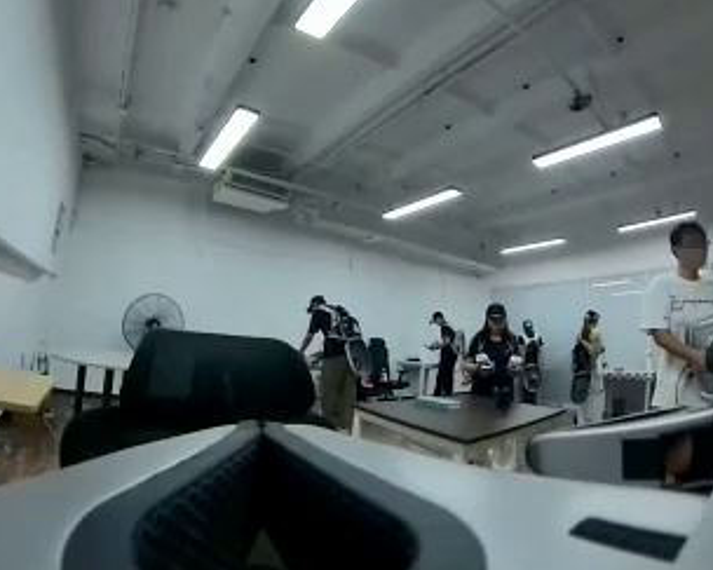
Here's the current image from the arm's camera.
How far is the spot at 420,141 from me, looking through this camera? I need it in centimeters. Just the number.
423.7

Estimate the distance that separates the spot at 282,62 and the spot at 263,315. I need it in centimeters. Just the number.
318.4

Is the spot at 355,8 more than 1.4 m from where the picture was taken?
Yes.

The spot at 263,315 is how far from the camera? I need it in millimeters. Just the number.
4686

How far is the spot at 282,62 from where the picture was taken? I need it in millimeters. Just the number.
2627

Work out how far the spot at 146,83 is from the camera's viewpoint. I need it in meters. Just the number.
2.474

